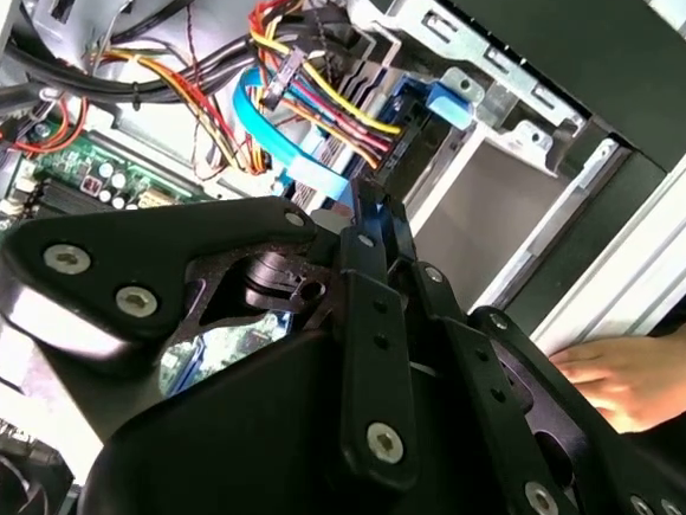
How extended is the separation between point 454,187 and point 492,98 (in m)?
0.14

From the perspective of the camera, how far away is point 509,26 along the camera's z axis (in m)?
0.15

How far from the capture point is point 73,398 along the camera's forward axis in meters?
0.06

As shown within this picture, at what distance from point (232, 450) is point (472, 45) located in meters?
0.14

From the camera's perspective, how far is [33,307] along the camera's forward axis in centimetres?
6.4

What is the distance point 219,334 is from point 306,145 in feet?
0.60

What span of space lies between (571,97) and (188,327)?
147 millimetres

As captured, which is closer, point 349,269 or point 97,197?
point 349,269

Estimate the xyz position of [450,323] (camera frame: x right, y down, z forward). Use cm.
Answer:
(2.3, 1.4, 10.3)

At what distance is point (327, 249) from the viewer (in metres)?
0.12

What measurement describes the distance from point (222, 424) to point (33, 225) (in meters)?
0.04

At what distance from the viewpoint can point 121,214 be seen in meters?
0.08

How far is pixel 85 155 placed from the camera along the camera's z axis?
297mm

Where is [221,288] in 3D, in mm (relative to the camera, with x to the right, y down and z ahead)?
(-28, 7, 107)

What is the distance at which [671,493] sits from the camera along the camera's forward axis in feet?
0.29

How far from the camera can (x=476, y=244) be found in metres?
0.26

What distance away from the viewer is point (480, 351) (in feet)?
0.32

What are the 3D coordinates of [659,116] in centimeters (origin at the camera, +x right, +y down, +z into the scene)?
(11.4, -5.1, 16.6)

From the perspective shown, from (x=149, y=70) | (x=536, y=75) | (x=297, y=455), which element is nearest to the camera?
(x=297, y=455)

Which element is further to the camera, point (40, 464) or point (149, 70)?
point (40, 464)

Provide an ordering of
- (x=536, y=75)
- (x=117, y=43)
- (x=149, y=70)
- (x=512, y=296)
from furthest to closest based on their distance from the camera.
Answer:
(x=117, y=43)
(x=149, y=70)
(x=512, y=296)
(x=536, y=75)

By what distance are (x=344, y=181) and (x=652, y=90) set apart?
0.11 metres

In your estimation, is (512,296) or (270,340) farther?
(270,340)
